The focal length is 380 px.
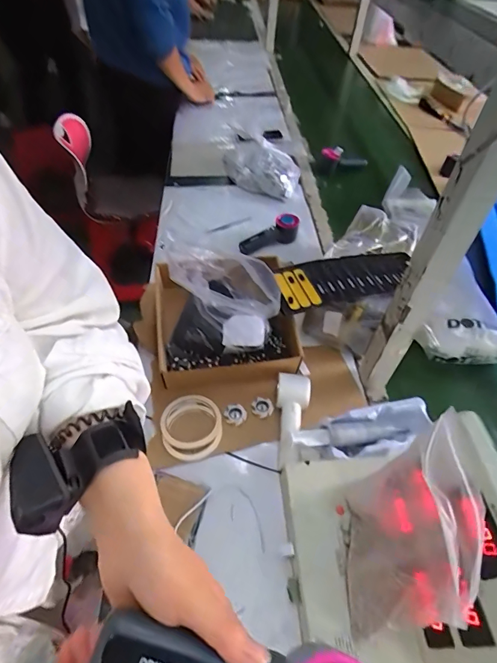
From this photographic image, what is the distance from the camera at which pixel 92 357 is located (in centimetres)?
31.5

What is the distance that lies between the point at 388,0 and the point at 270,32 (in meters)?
1.475

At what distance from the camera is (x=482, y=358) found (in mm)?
691

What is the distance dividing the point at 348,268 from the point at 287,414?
11.15 inches

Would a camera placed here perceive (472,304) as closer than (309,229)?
Yes

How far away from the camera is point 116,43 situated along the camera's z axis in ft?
3.648

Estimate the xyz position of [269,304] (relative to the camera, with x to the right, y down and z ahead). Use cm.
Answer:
(3.4, -4.4, 62.0)

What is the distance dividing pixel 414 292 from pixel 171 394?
1.348ft

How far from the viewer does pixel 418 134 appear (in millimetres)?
1647

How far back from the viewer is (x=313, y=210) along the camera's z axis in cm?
102.0

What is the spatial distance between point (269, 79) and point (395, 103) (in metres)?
0.551

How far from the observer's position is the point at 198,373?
2.073ft

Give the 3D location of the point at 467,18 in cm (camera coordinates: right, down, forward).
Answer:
(25.9, -37.0, 45.3)

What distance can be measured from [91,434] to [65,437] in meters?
0.029

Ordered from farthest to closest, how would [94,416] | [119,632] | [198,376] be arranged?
[198,376]
[94,416]
[119,632]

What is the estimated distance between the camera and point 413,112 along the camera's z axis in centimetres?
162.9

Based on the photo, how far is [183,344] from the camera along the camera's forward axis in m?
0.718

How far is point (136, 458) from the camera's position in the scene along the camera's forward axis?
28.4cm

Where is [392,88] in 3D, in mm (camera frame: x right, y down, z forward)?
(644, -1093, 1721)

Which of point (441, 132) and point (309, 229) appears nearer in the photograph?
point (309, 229)

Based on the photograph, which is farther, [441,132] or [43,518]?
[441,132]

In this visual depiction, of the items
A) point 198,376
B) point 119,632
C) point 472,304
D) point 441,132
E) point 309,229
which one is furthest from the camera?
point 441,132

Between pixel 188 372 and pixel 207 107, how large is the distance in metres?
1.137
